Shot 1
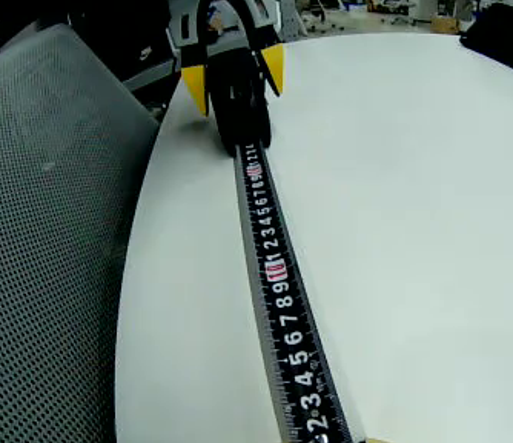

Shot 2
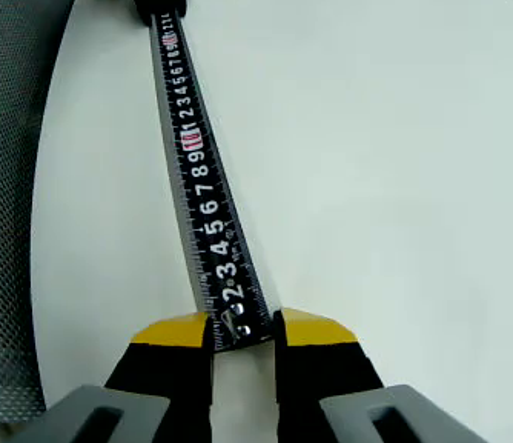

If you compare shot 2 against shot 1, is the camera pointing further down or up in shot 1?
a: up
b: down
a
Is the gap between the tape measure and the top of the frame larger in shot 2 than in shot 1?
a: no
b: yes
a
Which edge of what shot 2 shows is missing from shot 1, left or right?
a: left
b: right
b
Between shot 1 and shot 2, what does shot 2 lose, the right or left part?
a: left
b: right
a
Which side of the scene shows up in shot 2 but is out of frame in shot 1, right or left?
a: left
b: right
b
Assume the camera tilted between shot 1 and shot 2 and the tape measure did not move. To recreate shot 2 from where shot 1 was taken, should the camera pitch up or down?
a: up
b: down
b
